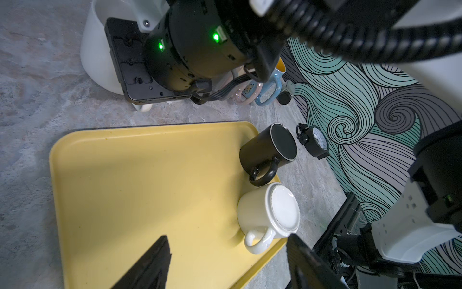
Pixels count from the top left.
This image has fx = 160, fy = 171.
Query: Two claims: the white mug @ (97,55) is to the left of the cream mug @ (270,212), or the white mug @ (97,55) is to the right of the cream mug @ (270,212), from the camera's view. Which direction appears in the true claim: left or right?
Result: left
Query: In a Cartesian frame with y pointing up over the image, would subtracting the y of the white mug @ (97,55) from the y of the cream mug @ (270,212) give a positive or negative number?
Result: negative
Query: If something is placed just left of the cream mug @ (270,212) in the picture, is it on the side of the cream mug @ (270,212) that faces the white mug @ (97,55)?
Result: yes
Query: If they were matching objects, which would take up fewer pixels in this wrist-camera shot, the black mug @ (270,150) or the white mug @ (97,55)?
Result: the black mug
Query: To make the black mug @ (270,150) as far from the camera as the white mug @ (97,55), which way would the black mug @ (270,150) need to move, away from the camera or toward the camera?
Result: toward the camera
